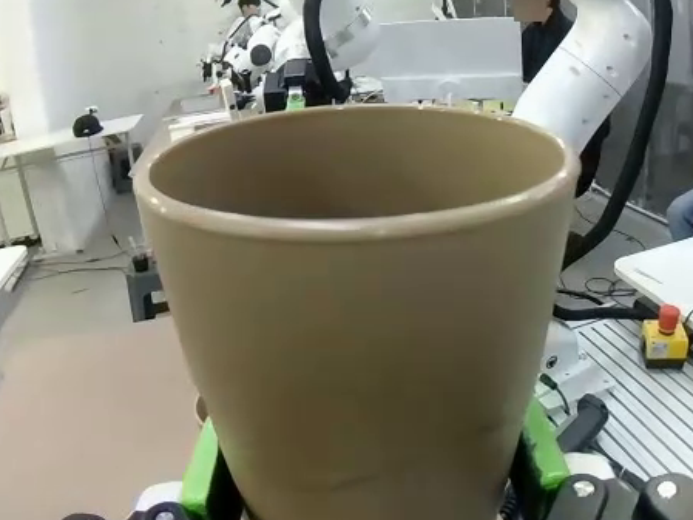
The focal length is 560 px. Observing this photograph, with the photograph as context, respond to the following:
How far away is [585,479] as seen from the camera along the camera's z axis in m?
0.09

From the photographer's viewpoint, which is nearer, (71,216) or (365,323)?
(365,323)

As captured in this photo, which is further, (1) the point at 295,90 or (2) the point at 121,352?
(2) the point at 121,352

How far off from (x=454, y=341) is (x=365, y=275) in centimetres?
1.7

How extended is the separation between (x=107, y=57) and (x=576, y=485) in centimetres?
541.9

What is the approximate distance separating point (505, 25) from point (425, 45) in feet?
1.16

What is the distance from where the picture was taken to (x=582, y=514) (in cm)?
8.4

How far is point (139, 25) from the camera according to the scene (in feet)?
15.11

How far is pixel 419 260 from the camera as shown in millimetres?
64

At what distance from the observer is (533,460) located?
0.347 feet

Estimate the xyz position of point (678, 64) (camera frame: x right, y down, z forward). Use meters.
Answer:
(1.953, -1.144, 2.747)

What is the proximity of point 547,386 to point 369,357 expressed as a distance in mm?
807

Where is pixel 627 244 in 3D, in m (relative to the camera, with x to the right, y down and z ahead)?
(1.676, -0.079, 3.052)

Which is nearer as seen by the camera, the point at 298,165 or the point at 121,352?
the point at 298,165

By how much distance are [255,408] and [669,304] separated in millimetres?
952

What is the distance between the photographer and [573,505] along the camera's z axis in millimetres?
87

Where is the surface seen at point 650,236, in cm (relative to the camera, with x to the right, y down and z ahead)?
(188.2, -12.7, 311.3)

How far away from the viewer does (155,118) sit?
497.9 centimetres

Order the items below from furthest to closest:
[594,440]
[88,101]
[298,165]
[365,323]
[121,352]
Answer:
[88,101] > [121,352] > [594,440] > [298,165] > [365,323]

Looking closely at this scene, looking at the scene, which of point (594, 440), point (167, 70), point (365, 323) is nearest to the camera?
point (365, 323)

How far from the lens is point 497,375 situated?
0.08m

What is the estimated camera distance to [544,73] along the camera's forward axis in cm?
66.3
